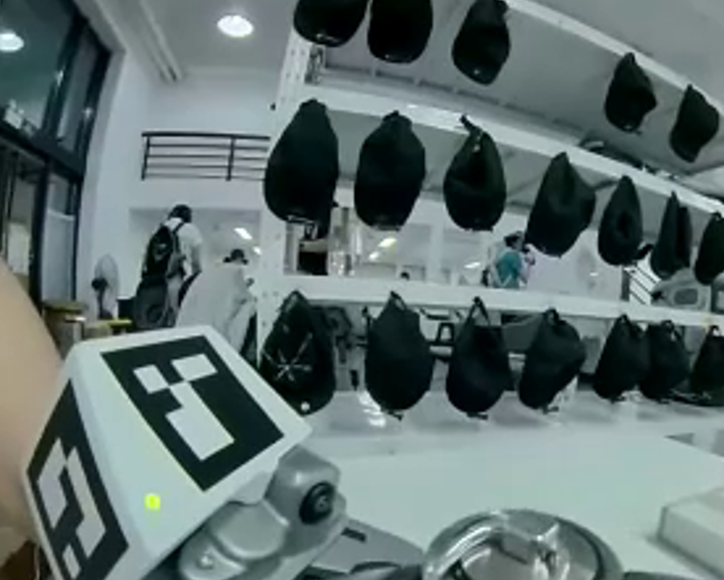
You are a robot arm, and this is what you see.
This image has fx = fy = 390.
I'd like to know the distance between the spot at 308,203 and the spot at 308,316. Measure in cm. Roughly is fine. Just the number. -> 23
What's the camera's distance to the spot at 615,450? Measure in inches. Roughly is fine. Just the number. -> 18
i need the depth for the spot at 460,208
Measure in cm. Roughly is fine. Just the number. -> 91
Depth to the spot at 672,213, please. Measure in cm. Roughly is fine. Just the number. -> 97
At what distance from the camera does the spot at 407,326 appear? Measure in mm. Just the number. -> 837
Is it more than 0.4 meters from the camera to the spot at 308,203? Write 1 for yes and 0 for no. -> 1
